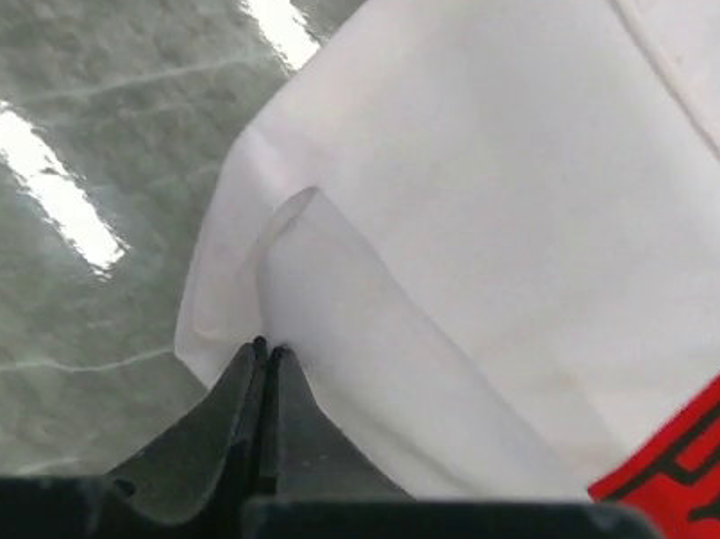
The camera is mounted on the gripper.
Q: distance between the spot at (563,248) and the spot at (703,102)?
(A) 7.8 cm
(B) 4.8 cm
A
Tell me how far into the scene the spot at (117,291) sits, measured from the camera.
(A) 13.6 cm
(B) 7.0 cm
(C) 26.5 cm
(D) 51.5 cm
C
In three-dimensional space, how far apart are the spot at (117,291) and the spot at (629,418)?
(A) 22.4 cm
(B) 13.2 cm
A
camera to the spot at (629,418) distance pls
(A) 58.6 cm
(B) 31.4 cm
B
